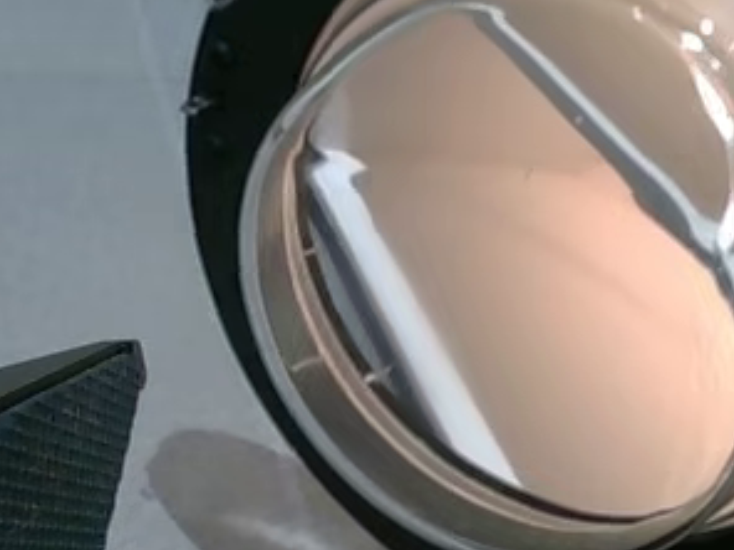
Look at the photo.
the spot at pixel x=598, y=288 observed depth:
38.9 cm
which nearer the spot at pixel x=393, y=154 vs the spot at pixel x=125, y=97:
the spot at pixel x=393, y=154
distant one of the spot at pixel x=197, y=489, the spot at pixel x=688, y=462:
the spot at pixel x=197, y=489
